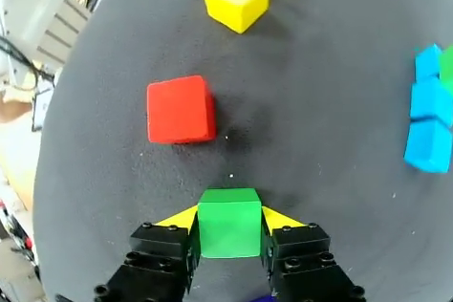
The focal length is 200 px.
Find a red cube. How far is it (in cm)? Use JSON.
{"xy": [181, 109], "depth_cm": 9.0}
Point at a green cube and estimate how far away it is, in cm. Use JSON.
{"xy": [229, 237], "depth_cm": 8.5}
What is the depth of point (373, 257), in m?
0.107
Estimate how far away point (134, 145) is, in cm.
12.2
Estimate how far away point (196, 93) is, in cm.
9.0
